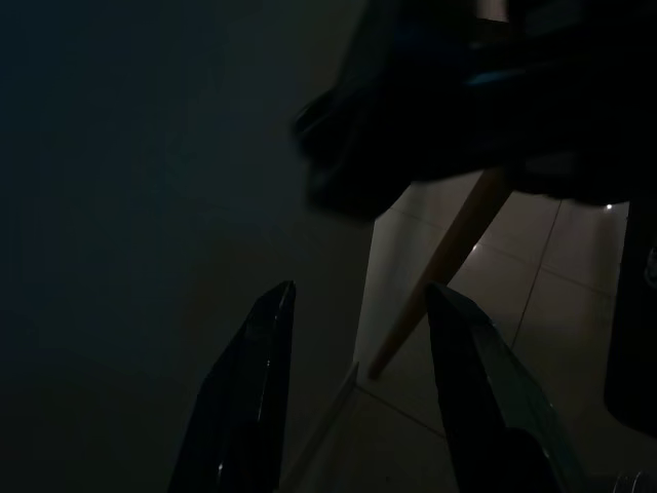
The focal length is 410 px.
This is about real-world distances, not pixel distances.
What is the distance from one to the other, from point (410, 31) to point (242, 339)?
0.066 metres

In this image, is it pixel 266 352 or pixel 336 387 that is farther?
pixel 336 387

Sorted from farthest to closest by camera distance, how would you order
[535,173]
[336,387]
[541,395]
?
[336,387], [535,173], [541,395]

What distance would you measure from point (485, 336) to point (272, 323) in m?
0.044

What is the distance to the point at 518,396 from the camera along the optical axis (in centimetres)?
6.9

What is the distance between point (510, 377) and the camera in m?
0.073

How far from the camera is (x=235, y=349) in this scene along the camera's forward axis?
82 millimetres

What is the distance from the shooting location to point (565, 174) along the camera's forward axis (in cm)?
11.6

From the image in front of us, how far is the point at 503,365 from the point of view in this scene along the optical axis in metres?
0.076

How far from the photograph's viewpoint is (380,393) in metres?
0.898

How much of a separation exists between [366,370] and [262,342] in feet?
2.896

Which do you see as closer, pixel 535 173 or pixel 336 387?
pixel 535 173

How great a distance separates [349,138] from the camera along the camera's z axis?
0.288 ft

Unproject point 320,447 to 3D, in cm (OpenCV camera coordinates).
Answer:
(-1.4, 40.6, 83.6)

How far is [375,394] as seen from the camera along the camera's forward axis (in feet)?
2.941

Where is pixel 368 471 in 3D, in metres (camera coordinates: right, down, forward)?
(0.081, 0.444, 0.812)

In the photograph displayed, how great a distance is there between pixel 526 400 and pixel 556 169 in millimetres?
75

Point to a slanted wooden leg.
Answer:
(443, 269)
